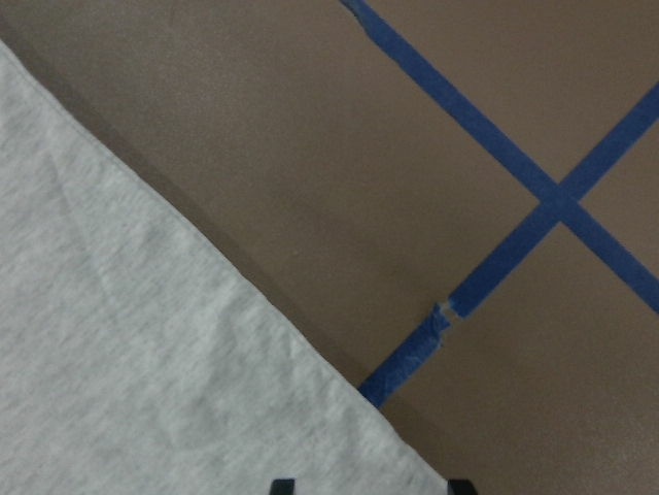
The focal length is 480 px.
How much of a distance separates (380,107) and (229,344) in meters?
0.108

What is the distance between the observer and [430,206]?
0.599 ft

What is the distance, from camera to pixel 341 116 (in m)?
0.189

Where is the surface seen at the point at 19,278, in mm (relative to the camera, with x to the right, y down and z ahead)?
(-113, 12, 173)

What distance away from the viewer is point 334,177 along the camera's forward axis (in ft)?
0.604

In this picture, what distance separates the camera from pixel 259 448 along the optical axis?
0.537ft

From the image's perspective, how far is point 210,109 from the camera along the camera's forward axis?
188mm

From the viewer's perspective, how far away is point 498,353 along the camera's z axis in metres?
0.173

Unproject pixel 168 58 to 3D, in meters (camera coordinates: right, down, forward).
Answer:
(-0.066, -0.076, 0.192)

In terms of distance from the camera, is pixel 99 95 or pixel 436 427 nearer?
pixel 436 427

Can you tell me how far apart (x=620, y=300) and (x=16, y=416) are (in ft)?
0.724

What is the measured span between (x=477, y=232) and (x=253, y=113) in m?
0.098

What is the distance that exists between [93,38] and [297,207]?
0.110m

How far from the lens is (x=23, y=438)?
0.163m

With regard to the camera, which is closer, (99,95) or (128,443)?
(128,443)

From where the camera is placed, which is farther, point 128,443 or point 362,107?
point 362,107

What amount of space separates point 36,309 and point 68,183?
48mm

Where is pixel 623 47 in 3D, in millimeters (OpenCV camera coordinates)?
(121, -82, 196)

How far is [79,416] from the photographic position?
165 mm

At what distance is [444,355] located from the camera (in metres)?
0.173

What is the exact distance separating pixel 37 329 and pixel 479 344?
159 mm
